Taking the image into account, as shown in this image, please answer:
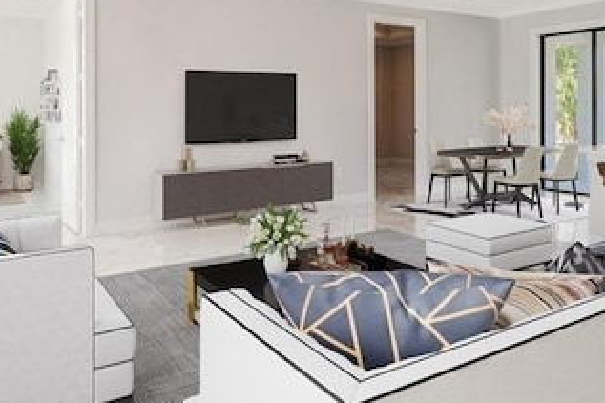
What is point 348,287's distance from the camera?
4.23 ft

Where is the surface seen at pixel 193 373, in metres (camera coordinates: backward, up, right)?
(-2.89, -0.76, -0.47)

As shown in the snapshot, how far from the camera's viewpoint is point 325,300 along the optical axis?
1.27m

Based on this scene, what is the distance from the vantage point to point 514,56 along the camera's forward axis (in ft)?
26.9

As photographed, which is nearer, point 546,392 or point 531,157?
point 546,392

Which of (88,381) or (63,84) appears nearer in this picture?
(88,381)

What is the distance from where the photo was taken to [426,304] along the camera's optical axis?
48.1 inches

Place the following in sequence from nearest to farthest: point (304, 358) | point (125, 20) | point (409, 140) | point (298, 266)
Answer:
point (304, 358) → point (298, 266) → point (125, 20) → point (409, 140)

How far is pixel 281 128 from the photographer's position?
22.4 ft

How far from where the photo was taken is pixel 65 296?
7.19 ft

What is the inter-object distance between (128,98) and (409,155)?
7383mm

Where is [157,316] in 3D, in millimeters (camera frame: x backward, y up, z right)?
(-3643, -635, -804)

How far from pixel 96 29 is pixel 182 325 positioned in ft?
11.4

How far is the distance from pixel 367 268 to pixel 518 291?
181cm

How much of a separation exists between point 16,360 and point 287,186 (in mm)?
4483

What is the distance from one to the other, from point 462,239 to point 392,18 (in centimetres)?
474

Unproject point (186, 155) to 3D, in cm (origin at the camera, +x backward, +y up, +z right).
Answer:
(-632, 49, -116)

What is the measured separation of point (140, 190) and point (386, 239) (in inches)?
98.5

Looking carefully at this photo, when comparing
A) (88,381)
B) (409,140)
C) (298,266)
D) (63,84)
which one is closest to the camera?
(88,381)

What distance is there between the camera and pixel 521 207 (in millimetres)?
7189

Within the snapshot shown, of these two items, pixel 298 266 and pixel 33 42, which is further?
pixel 33 42

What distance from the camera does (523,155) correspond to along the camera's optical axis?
6347 mm

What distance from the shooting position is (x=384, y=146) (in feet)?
41.5
